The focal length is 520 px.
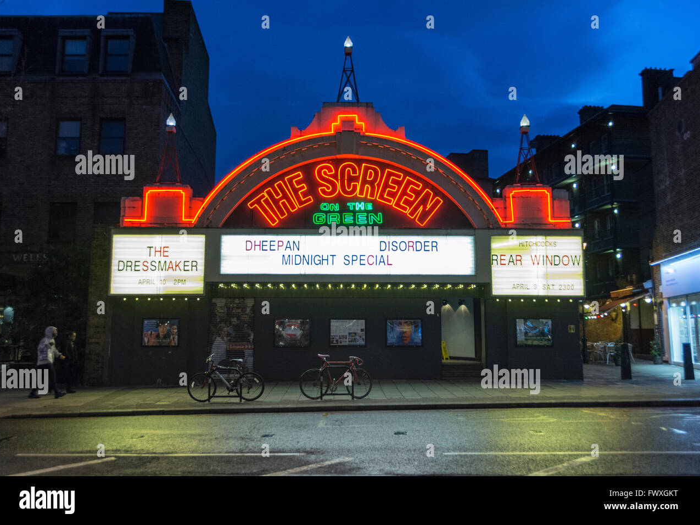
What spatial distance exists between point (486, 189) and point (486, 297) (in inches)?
1054

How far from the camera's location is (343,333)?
1864 cm

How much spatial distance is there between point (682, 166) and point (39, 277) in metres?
26.9

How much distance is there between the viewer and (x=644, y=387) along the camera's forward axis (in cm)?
1645

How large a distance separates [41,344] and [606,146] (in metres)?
39.8

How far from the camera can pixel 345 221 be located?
18500mm

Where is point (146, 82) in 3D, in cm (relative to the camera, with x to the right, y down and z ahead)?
(-954, -847, 2416)

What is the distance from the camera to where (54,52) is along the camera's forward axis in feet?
81.4

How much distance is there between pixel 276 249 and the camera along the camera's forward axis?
1754 cm

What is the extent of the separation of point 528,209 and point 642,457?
11.7 metres

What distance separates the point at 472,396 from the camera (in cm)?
1486

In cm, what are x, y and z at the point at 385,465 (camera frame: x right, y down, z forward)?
(53, 303, 769)

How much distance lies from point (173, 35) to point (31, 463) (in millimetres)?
24847

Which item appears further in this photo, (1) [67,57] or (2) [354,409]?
(1) [67,57]

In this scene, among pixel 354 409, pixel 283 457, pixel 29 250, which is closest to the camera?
pixel 283 457

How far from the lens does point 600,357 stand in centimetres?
2843

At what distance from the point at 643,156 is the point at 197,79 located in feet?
107

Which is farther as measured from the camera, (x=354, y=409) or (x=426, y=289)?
(x=426, y=289)

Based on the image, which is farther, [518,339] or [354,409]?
[518,339]

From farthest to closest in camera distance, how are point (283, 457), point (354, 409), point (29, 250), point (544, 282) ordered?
1. point (29, 250)
2. point (544, 282)
3. point (354, 409)
4. point (283, 457)

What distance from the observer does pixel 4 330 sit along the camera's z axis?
904 inches

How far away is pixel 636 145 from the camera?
39.5 m

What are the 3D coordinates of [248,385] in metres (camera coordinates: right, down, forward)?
(-2.89, 3.49, 14.66)
